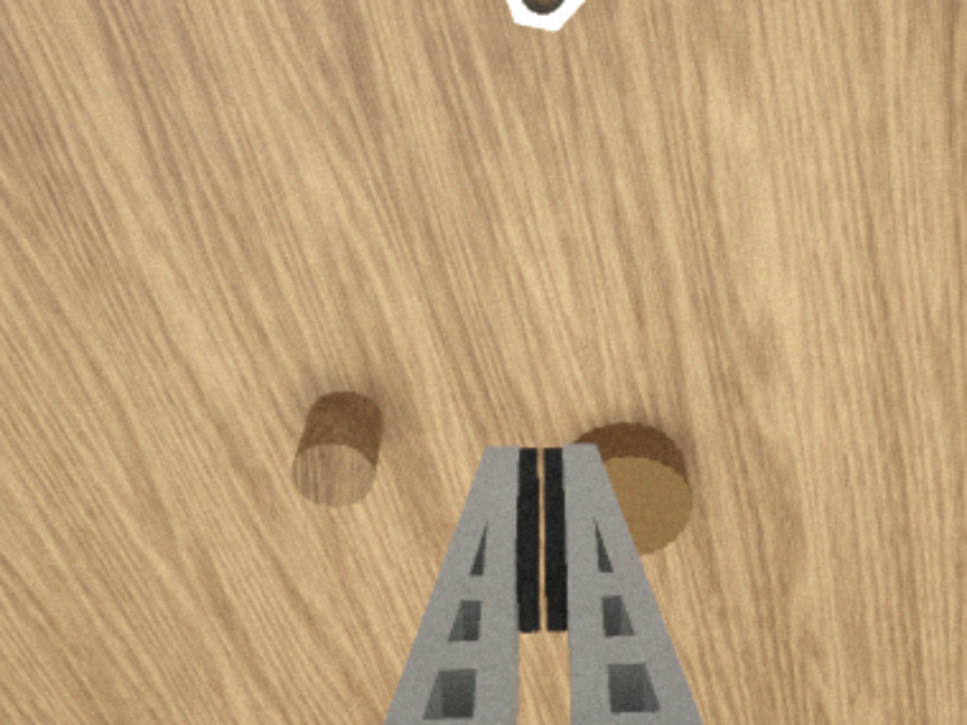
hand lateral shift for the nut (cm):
0.7 to the right
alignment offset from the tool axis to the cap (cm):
4.3 to the right, 23.1 down
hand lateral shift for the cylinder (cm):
8.6 to the left
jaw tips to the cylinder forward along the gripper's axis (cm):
25.3
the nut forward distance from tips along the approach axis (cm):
28.1
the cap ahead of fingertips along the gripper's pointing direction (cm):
26.7
